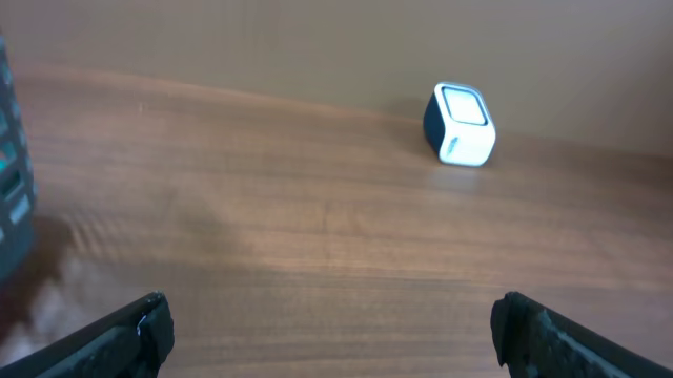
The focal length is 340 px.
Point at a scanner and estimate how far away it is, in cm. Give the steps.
Position in the image: (461, 124)
Endpoints: (424, 119), (495, 131)
Span in pixels = √((495 - 424)² + (131 - 119)²) = 72 px
Real span ≈ 11.7 cm
Depth = focal length × real span / span in pixels = 340 × 11.7 / 72 = 55.2 cm
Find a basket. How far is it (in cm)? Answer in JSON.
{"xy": [11, 189], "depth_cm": 23.3}
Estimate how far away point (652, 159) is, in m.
0.79
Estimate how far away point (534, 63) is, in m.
0.62
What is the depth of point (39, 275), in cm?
26.3
